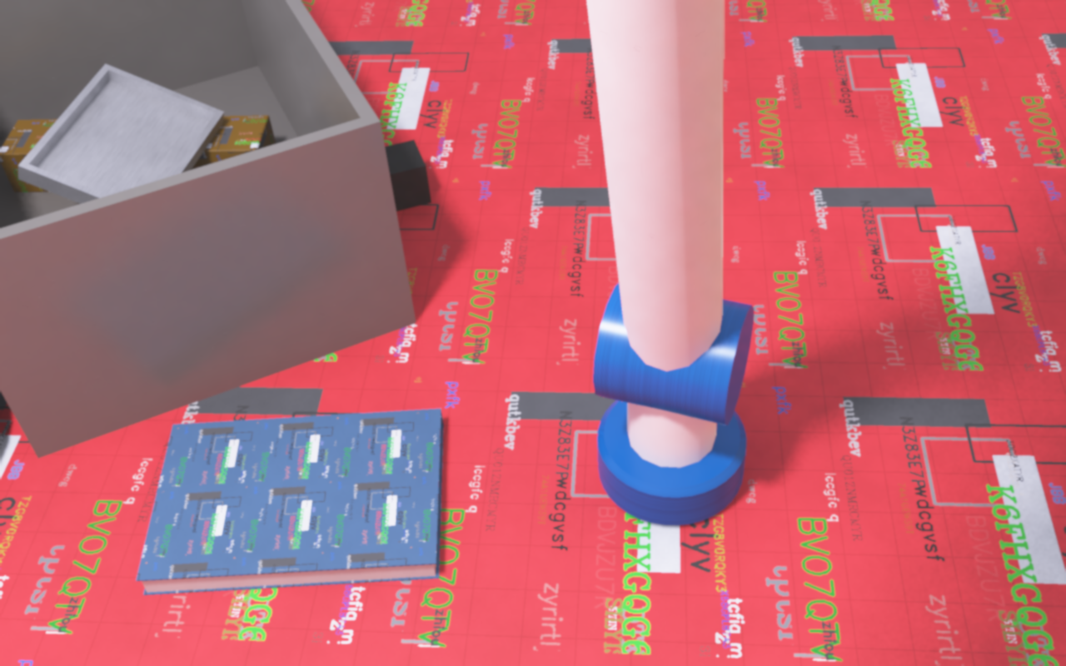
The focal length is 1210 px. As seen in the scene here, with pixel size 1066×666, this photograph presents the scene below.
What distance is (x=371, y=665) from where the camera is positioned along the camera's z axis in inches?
25.89

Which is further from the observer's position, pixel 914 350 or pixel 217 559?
pixel 914 350

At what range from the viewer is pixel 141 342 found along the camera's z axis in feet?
2.465

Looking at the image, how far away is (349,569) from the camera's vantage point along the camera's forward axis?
0.684 meters

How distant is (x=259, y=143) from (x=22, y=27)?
22.5cm

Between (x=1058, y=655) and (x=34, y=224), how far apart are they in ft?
1.969

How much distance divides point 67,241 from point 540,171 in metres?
0.389

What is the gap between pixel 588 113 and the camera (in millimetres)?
1006

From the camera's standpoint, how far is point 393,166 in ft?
2.992

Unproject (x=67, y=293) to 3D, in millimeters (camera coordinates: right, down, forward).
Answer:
(-271, -23, 706)

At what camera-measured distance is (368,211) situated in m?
0.762

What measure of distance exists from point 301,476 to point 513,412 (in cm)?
14.1

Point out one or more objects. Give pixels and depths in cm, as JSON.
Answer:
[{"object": "block", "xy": [407, 176], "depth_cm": 91.1}]

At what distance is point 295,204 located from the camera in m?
0.734

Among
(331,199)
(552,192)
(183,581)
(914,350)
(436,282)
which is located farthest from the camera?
(552,192)

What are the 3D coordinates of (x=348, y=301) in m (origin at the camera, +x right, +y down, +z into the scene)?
(-0.122, -0.021, 0.803)

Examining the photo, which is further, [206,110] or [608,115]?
[206,110]

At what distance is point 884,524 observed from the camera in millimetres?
703
